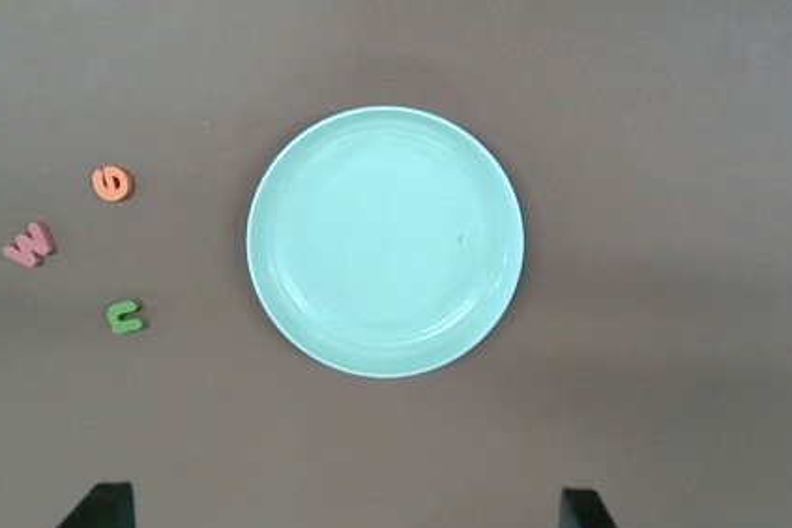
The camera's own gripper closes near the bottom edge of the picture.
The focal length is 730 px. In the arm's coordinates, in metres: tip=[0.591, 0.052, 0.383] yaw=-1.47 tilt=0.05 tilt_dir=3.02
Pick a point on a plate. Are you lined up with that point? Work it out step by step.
Plate: at (386, 242)
Where the gripper would land: (387, 236)
Gap right in the picture ≈ -0.001 m
Gap up in the picture ≈ -0.005 m
Picture right, in the arm's axes = (cos(yaw), sin(yaw)) = (cos(-1.47), sin(-1.47)) = (0.101, -0.995)
Picture up, in the arm's axes = (-sin(yaw), cos(yaw)) = (0.995, 0.101)
Move = gap right × picture right + gap up × picture up = -0.001 × (0.101, -0.995) + (-0.005) × (0.995, 0.101) = (-0.005, 0.000) m
Target = tip + move = (0.591, 0.052) + (-0.005, 0.000) = (0.586, 0.052) m
Length of the move = √((-0.005)² + 0.000²) = 0.005 m
Lined up (within 0.02 m)? 0.005 < 0.02, so yes
